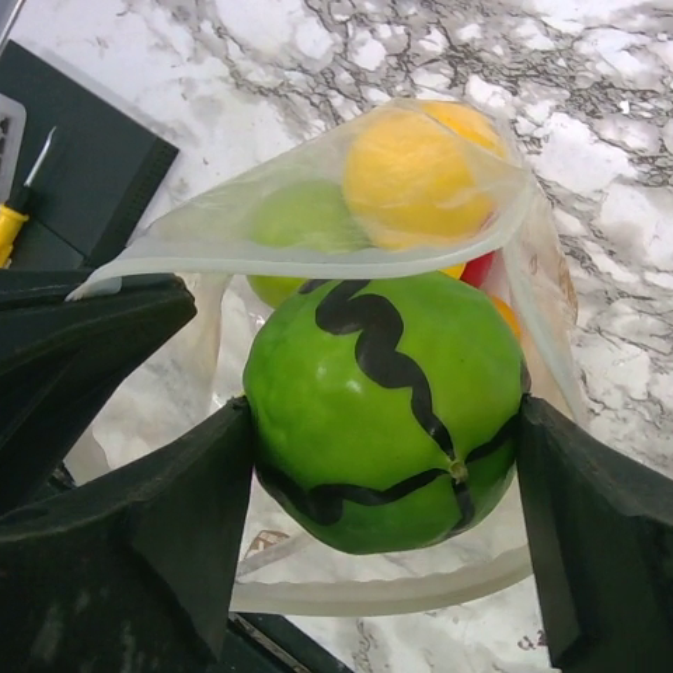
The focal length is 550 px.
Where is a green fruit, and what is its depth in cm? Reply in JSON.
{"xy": [387, 384], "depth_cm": 11.8}
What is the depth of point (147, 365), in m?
0.401
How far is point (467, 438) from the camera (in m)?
0.123
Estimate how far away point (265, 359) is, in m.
0.128
